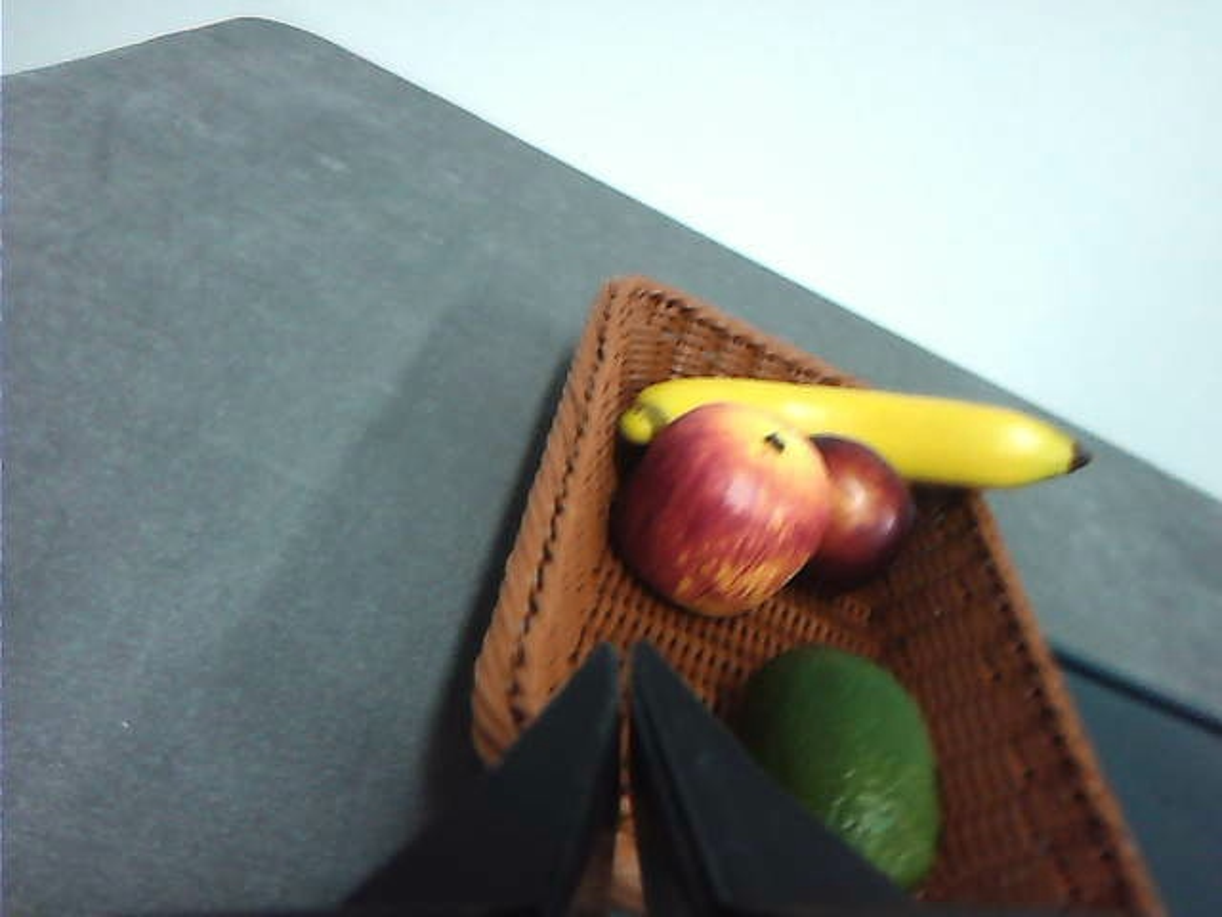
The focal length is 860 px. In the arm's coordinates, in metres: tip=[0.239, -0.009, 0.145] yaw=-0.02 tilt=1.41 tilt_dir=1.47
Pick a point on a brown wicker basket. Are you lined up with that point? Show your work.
Brown wicker basket: pixel (545, 545)
Going straight down, the gripper lands: below the image
Offset right in the image ~ 0.001 m
Offset up in the image ~ 0.095 m
Image right, in the arm's axes = (cos(yaw), sin(yaw)) = (cos(-0.02), sin(-0.02)) = (1.000, -0.020)
Image up, in the arm's axes = (-sin(yaw), cos(yaw)) = (0.020, 1.000)
Move = offset right * image right + offset up * image up = 0.001 * (1.000, -0.020) + 0.095 * (0.020, 1.000) = (0.003, 0.095) m
Goal = tip + move = (0.239, -0.009) + (0.003, 0.095) = (0.242, 0.086) m
Distance to move = sqrt(0.003**2 + 0.095**2) = 0.095 m
Lined up (within 0.02 m)? 0.095 >= 0.02, so no
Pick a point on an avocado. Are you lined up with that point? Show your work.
Avocado: pixel (850, 763)
Going straight down, the gripper lands: below the image
Offset right in the image ~ 0.096 m
Offset up in the image ~ 0.066 m
Image right, in the arm's axes = (cos(yaw), sin(yaw)) = (cos(-0.02), sin(-0.02)) = (1.000, -0.020)
Image up, in the arm's axes = (-sin(yaw), cos(yaw)) = (0.020, 1.000)
Move = offset right * image right + offset up * image up = 0.096 * (1.000, -0.020) + 0.066 * (0.020, 1.000) = (0.097, 0.064) m
Goal = tip + move = (0.239, -0.009) + (0.097, 0.064) = (0.336, 0.055) m
Distance to move = sqrt(0.097**2 + 0.064**2) = 0.116 m
Lined up (within 0.02 m)? 0.116 >= 0.02, so no
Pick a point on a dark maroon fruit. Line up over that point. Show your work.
Dark maroon fruit: pixel (869, 505)
Going straight down, the gripper lands: below the image
Offset right in the image ~ 0.126 m
Offset up in the image ~ 0.187 m
Image right, in the arm's axes = (cos(yaw), sin(yaw)) = (cos(-0.02), sin(-0.02)) = (1.000, -0.020)
Image up, in the arm's axes = (-sin(yaw), cos(yaw)) = (0.020, 1.000)
Move = offset right * image right + offset up * image up = 0.126 * (1.000, -0.020) + 0.187 * (0.020, 1.000) = (0.130, 0.184) m
Goal = tip + move = (0.239, -0.009) + (0.130, 0.184) = (0.369, 0.175) m
Distance to move = sqrt(0.130**2 + 0.184**2) = 0.225 m
Lined up already (within 0.02 m)? 0.225 >= 0.02, so no
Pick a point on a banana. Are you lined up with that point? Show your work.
Banana: pixel (860, 430)
Going straight down, the gripper lands: below the image
Offset right in the image ~ 0.132 m
Offset up in the image ~ 0.241 m
Image right, in the arm's axes = (cos(yaw), sin(yaw)) = (cos(-0.02), sin(-0.02)) = (1.000, -0.020)
Image up, in the arm's axes = (-sin(yaw), cos(yaw)) = (0.020, 1.000)
Move = offset right * image right + offset up * image up = 0.132 * (1.000, -0.020) + 0.241 * (0.020, 1.000) = (0.137, 0.238) m
Goal = tip + move = (0.239, -0.009) + (0.137, 0.238) = (0.376, 0.229) m
Distance to move = sqrt(0.137**2 + 0.238**2) = 0.275 m
Lined up (within 0.02 m)? 0.275 >= 0.02, so no
